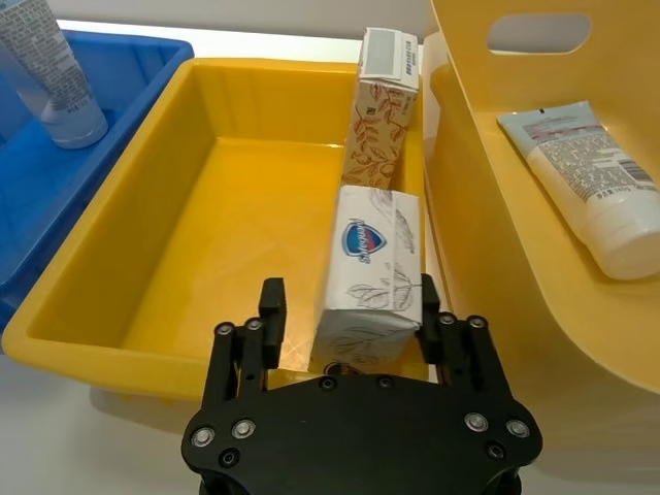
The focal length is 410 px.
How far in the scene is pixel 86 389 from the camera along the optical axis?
227 mm

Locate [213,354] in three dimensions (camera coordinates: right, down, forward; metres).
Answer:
(-0.040, 0.037, 0.138)

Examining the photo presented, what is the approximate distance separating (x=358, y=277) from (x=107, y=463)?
0.558ft

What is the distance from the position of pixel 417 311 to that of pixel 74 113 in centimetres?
32.0

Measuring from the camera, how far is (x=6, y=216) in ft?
1.007

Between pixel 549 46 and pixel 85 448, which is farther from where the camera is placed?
pixel 549 46

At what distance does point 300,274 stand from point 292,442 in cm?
16.0

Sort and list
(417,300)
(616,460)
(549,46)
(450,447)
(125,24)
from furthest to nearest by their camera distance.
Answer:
(125,24) → (549,46) → (616,460) → (417,300) → (450,447)

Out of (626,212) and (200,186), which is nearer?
(626,212)

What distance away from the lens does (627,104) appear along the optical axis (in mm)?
326

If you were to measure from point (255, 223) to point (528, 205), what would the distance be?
0.663 feet

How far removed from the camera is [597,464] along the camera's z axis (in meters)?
0.202

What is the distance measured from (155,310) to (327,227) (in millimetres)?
123

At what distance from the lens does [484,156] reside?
6.49 inches

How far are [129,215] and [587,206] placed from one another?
0.283 metres

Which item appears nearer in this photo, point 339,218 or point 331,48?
point 339,218

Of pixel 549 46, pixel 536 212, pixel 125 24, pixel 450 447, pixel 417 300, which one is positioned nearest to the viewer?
pixel 450 447

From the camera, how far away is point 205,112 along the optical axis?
0.316 m

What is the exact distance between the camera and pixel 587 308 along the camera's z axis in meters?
0.251

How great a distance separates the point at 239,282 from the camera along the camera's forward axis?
26.0 cm

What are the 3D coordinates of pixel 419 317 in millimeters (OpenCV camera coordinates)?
(32, 26, 150)

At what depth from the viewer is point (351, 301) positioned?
0.443 feet

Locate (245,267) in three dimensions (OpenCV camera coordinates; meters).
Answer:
(-0.056, 0.014, 0.266)
